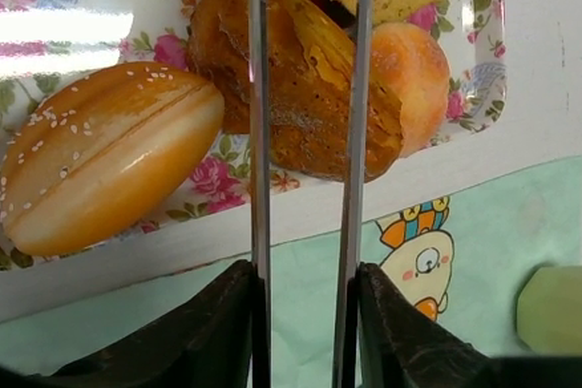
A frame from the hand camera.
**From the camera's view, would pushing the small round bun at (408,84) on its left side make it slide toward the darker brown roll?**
no

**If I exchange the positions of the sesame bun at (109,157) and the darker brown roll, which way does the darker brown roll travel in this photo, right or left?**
left

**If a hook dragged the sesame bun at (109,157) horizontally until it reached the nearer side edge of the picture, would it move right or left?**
left

